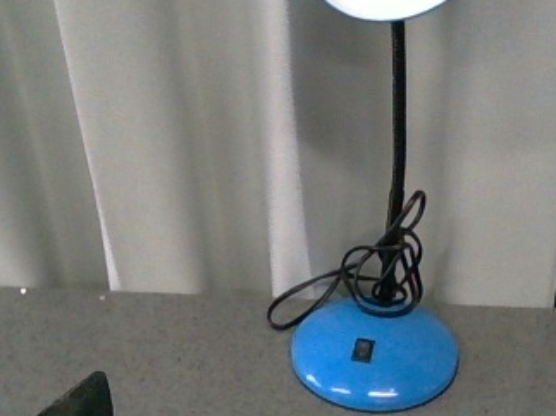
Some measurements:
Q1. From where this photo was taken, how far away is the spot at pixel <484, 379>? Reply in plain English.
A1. Approximately 53.3 cm.

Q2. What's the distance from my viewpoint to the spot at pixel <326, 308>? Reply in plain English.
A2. Roughly 59.5 cm.

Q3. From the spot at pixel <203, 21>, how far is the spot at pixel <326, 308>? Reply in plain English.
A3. Close to 26.3 cm.

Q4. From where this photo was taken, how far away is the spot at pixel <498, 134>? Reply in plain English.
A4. Roughly 54.6 cm from the viewpoint.

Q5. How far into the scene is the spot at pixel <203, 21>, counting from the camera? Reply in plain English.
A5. Looks like 57.7 cm.

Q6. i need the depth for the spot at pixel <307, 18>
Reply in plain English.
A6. That's 52.1 cm.

